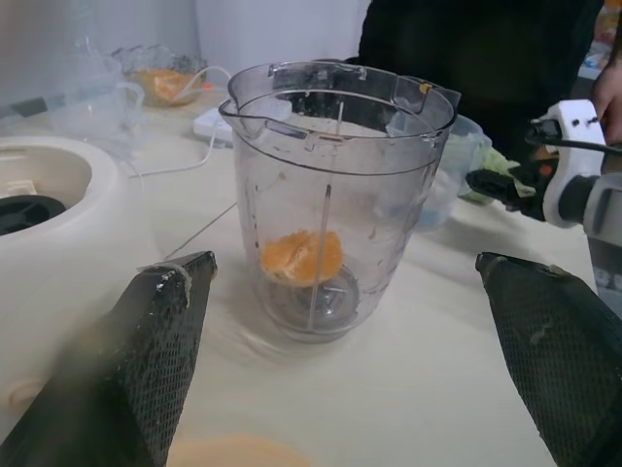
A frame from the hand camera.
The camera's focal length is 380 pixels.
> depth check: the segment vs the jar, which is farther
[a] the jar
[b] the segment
b
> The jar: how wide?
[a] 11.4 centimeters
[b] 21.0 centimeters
a
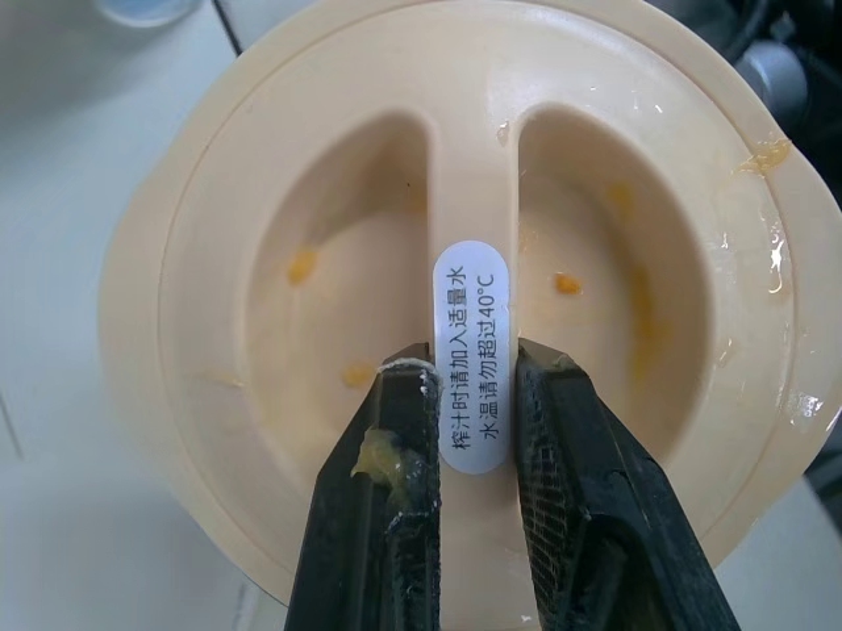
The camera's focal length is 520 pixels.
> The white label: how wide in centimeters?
1.3 centimeters.
